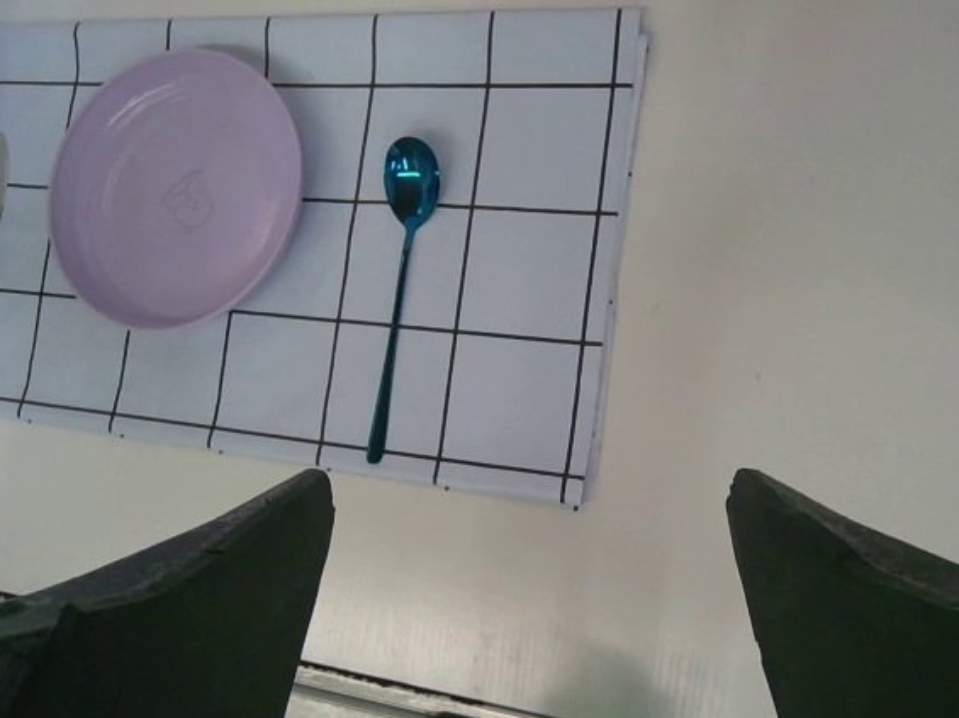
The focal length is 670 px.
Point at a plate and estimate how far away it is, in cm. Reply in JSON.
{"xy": [175, 187], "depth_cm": 47.2}
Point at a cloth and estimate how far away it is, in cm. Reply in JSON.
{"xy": [532, 255], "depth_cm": 41.9}
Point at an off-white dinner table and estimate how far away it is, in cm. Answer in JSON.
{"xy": [835, 255], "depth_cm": 38.1}
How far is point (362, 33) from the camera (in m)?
0.454
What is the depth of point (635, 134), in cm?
41.1
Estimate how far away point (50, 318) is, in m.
0.491
